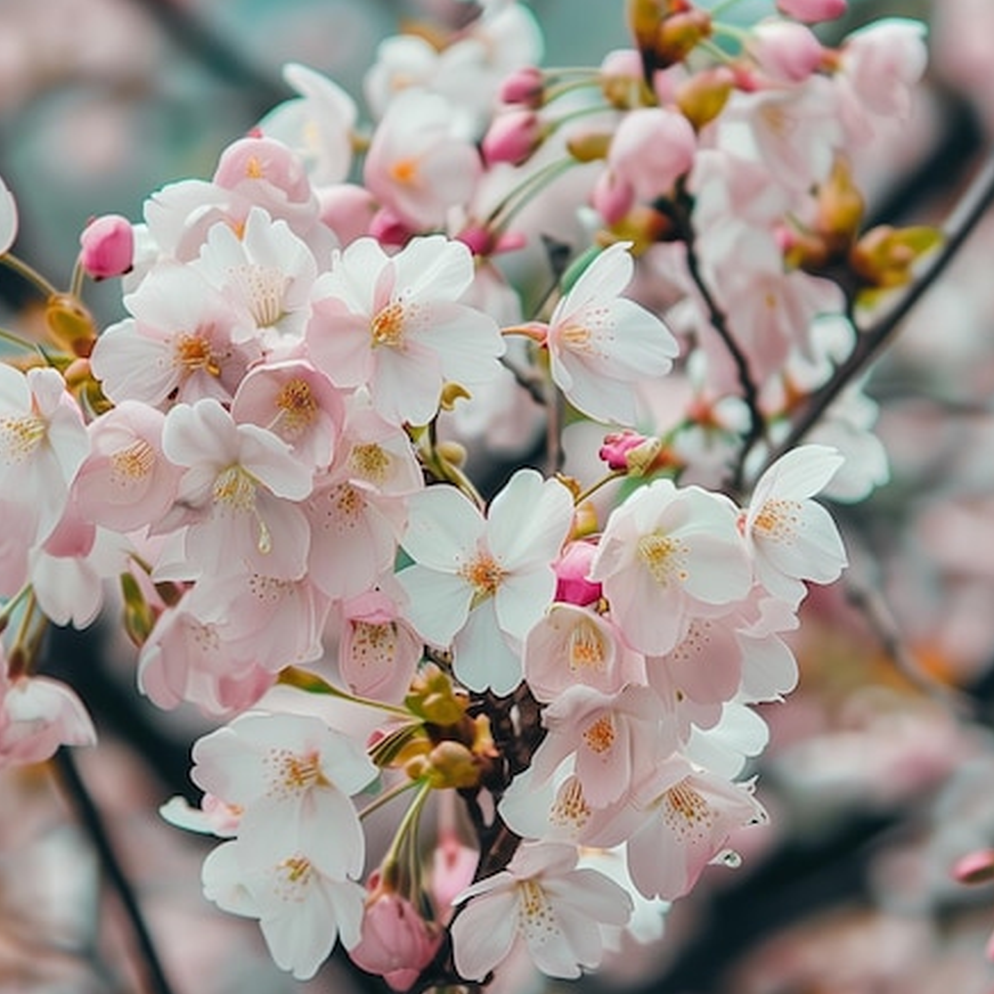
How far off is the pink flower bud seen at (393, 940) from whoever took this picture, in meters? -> 0.391 meters
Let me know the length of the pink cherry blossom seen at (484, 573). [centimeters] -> 3.2 centimeters
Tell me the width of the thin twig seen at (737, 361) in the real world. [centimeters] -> 0.3 centimeters
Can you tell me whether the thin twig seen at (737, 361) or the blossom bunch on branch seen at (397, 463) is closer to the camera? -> the blossom bunch on branch
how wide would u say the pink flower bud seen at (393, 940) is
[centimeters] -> 1.4 centimeters
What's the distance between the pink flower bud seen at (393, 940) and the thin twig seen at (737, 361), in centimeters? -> 15.5 centimeters
